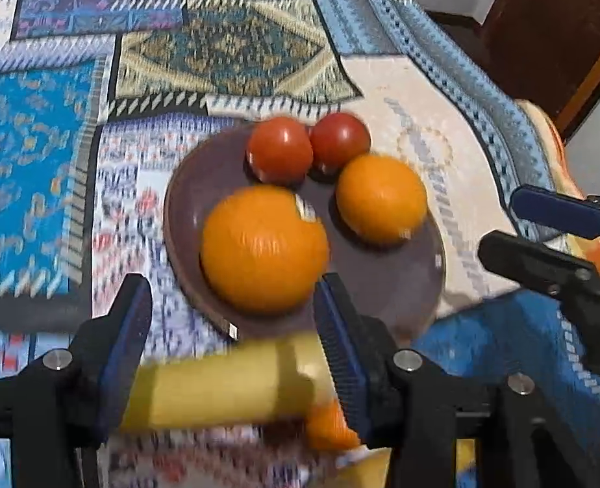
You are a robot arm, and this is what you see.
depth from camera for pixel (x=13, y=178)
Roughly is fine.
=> I'd estimate 22 centimeters.
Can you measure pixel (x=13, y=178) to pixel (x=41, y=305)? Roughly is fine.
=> My estimate is 10 centimeters.
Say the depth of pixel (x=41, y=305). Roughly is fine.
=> Somewhere near 19 centimeters.
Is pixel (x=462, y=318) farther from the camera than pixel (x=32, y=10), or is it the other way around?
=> Pixel (x=32, y=10), I'd say.
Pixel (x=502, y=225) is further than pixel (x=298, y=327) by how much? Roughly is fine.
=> Looks like 10 centimeters.
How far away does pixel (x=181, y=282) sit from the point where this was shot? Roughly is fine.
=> Looks like 20 centimeters.
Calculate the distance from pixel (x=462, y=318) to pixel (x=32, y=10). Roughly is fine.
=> The distance is about 51 centimeters.
